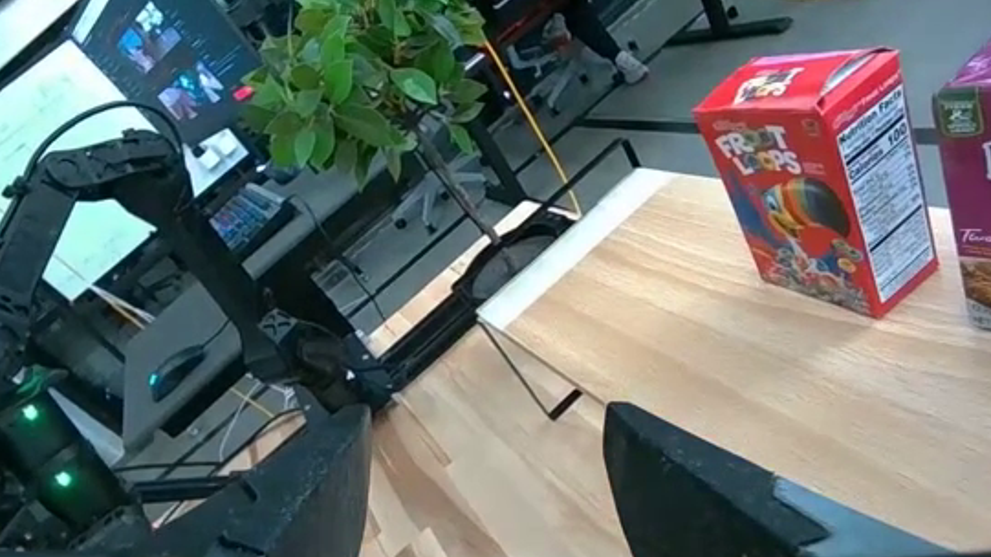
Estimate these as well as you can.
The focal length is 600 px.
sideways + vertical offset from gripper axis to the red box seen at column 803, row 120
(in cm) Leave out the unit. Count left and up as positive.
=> (-14.1, 4.9)
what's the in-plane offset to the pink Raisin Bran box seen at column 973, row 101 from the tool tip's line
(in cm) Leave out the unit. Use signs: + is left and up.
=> (-16.9, 5.6)
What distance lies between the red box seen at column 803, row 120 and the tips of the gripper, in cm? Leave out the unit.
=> 22.3
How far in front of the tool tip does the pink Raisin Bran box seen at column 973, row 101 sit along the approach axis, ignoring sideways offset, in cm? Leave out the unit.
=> 11.6
